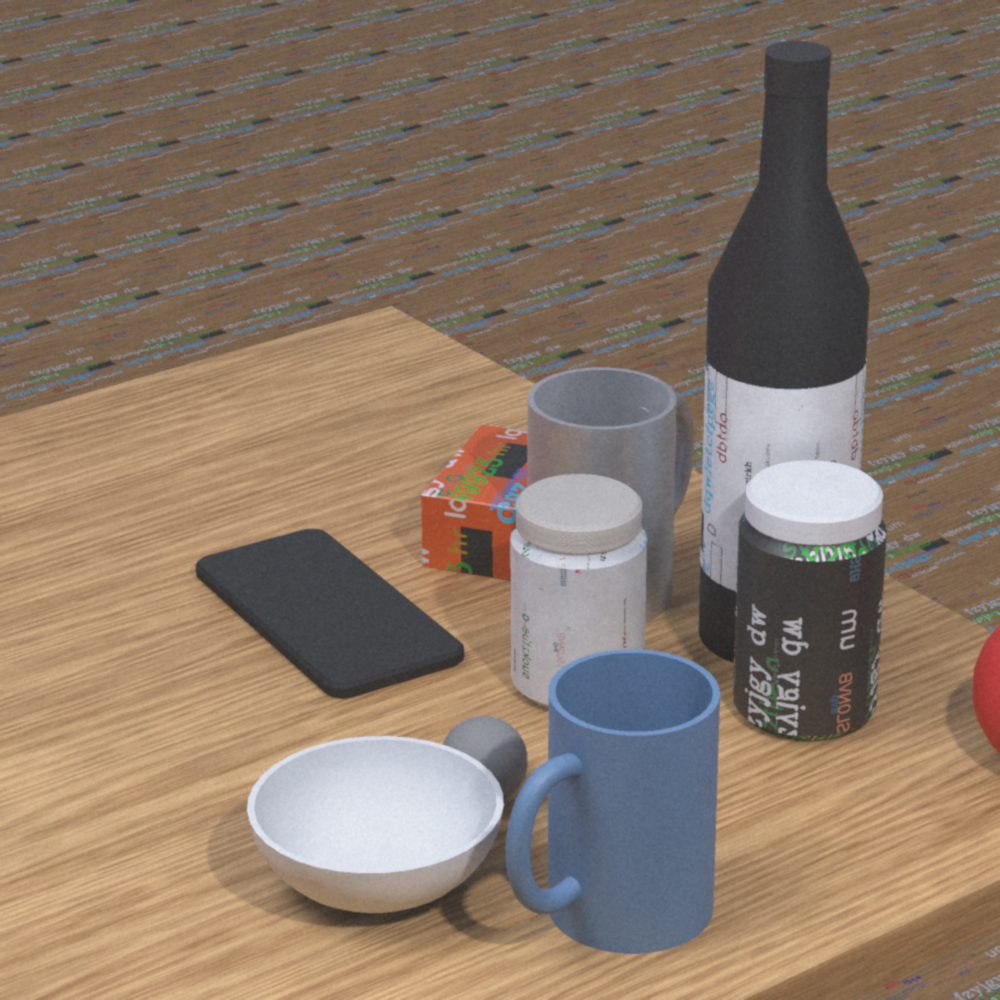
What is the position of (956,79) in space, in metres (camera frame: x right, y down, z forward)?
(0.712, -0.656, 4.717)

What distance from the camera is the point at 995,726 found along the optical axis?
1358 mm

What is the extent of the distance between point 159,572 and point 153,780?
205 millimetres

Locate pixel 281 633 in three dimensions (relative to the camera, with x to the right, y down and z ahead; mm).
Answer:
(-108, 66, 1491)

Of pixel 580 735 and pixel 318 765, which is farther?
pixel 318 765

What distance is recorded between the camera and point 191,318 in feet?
12.736

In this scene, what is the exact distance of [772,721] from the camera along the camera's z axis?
1407mm

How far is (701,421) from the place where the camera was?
3.593m

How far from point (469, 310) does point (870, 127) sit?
2.994 feet

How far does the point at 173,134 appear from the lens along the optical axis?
14.795ft

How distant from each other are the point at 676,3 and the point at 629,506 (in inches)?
148.55

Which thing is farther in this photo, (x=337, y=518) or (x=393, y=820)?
(x=337, y=518)

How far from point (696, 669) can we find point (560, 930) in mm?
125

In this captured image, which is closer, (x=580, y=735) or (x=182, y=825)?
(x=580, y=735)

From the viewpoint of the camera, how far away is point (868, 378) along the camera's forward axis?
370.2 cm

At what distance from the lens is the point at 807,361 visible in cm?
139.9

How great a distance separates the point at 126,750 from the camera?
1.408 m
